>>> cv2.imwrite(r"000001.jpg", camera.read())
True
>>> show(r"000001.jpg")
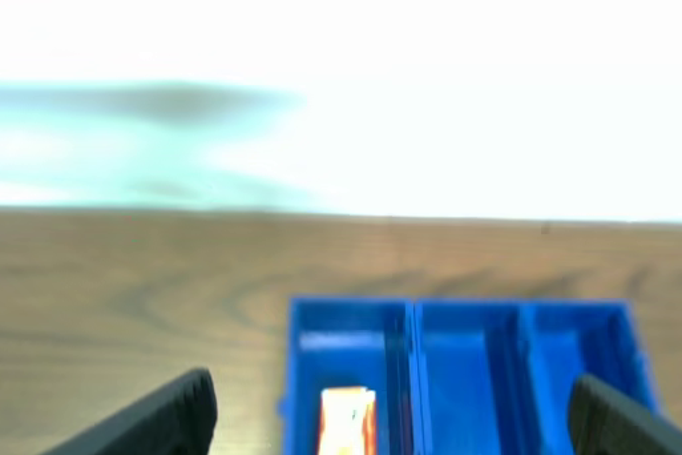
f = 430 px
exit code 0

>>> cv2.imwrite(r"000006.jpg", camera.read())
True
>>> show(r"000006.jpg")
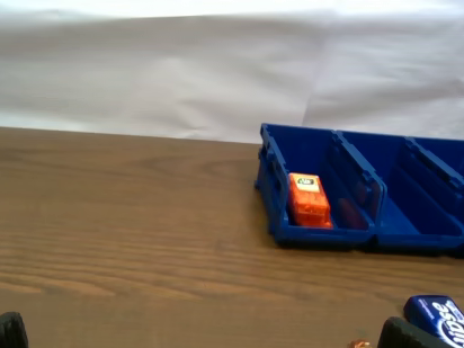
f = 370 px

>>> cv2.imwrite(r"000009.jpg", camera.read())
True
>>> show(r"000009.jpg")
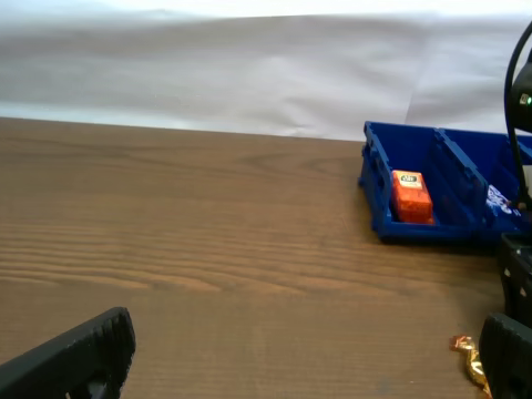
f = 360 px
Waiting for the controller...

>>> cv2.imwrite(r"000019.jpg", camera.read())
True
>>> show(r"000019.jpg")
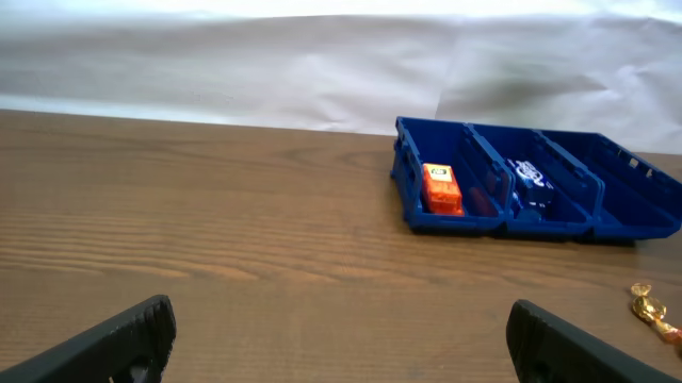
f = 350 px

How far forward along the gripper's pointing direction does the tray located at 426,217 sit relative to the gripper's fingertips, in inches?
10.1 inches
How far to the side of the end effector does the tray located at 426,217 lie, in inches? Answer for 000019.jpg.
3.3 inches to the right
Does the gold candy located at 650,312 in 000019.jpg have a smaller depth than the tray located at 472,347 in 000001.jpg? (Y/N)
Y
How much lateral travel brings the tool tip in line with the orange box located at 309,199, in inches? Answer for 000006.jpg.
4.1 inches to the right
